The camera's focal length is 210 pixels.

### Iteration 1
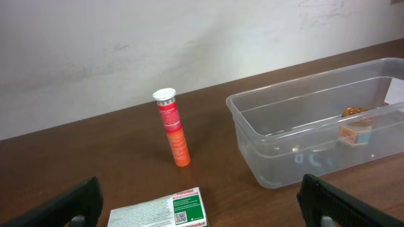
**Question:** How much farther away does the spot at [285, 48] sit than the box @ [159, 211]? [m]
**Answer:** Around 0.408 metres.

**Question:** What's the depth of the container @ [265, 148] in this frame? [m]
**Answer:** Around 0.244 metres.


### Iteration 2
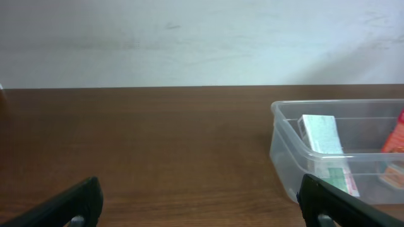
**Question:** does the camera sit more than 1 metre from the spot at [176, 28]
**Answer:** No.

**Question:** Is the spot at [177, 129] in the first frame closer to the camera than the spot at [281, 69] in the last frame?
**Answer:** Yes.

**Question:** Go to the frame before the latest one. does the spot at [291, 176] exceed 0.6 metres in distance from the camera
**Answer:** No.

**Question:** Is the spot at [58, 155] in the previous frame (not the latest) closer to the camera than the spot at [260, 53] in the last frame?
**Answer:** Yes.

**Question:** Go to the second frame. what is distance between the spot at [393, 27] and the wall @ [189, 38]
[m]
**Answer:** Around 0.577 metres.

